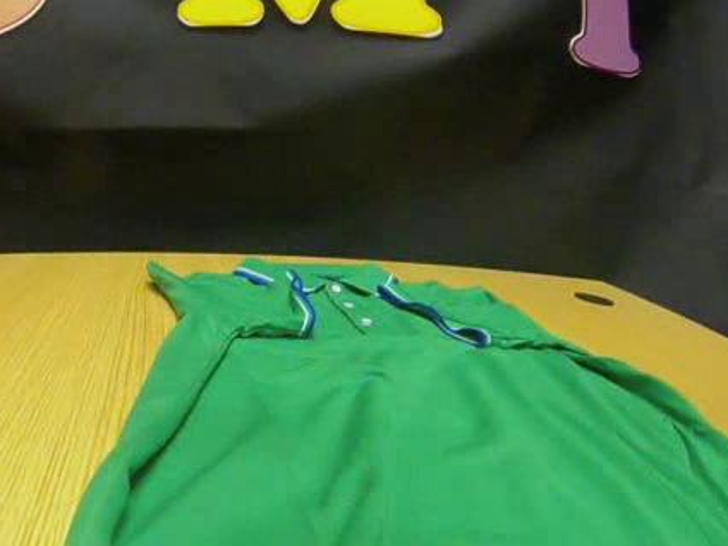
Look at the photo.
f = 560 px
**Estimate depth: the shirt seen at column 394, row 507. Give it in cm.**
21.1 cm.

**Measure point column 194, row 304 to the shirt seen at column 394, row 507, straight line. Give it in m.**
0.251 m.

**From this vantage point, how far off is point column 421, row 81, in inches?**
29.3 in.

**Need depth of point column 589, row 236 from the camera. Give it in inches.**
35.1 in.

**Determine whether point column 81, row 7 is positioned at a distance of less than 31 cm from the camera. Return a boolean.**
False

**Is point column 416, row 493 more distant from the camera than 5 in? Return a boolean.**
True

